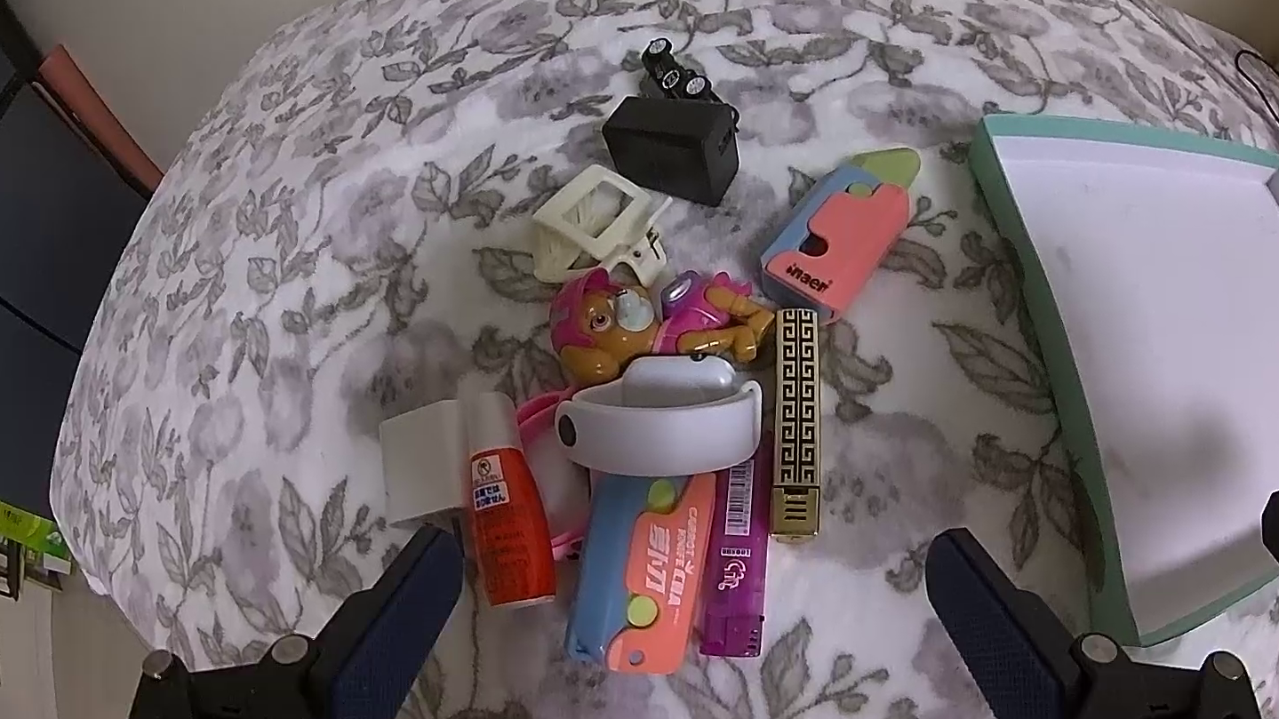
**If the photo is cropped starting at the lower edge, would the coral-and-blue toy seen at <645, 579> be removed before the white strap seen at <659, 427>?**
yes

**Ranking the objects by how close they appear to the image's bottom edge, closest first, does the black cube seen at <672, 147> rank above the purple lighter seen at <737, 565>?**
no

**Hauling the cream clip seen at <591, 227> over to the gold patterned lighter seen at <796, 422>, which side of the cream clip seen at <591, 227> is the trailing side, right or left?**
left

